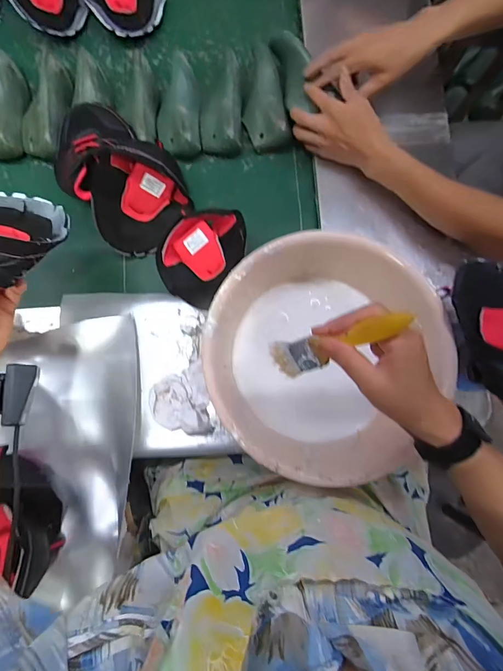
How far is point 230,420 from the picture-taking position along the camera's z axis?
1.338 feet

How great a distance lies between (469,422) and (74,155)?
65.7cm

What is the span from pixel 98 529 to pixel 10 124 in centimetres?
67.4

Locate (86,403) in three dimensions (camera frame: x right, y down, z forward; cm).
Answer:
(-24.8, 10.3, 51.6)

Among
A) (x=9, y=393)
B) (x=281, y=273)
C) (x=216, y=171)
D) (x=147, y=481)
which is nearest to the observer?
(x=9, y=393)

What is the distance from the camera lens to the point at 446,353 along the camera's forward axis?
43.3 centimetres

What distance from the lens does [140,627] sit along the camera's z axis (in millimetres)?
224

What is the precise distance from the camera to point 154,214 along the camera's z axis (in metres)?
0.58

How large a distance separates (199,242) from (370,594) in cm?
48.1

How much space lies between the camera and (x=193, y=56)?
652mm

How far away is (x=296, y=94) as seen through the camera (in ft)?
1.90

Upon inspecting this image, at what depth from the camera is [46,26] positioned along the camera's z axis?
24.29 inches

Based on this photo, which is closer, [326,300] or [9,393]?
[9,393]

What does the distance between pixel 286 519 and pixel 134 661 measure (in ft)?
0.49

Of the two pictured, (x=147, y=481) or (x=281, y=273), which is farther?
(x=147, y=481)

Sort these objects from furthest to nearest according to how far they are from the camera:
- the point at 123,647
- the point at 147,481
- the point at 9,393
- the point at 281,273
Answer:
the point at 147,481 > the point at 281,273 > the point at 9,393 > the point at 123,647

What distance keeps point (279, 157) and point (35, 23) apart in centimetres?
48.7

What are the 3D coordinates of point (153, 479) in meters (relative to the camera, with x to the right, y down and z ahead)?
(-0.159, 0.234, 0.555)

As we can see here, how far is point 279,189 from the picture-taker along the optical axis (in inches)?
24.61

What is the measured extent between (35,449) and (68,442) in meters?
0.05

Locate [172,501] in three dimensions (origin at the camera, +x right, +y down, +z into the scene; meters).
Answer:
(-0.113, 0.238, 0.491)

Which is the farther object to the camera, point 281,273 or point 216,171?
point 216,171

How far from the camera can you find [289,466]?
0.41 m
